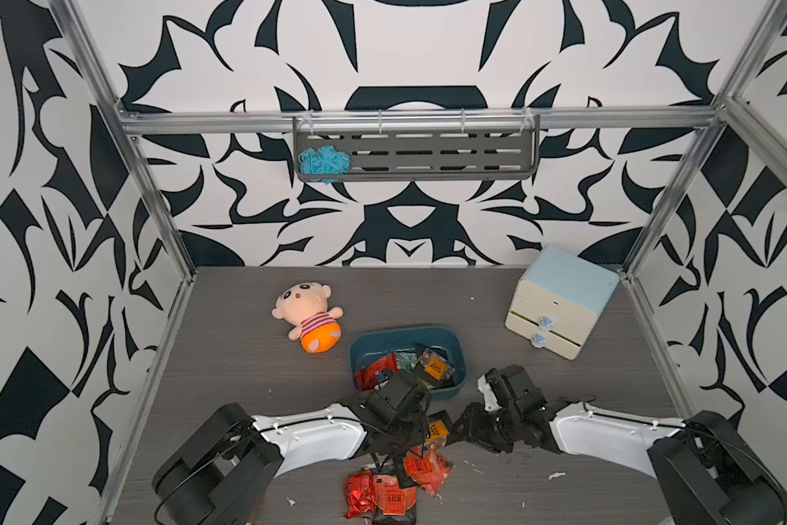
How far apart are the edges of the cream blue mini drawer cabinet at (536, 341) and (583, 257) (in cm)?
20.6
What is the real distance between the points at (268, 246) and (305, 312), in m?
0.27
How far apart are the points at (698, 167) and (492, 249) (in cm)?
47.5
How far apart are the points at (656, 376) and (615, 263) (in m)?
0.36
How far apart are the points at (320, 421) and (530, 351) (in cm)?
62.8
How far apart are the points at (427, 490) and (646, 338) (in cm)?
63.6
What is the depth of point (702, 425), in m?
0.49
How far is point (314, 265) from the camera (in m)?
1.25
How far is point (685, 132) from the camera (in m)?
0.98
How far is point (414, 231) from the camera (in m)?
1.19
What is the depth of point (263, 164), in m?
1.03
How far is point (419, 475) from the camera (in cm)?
87.1
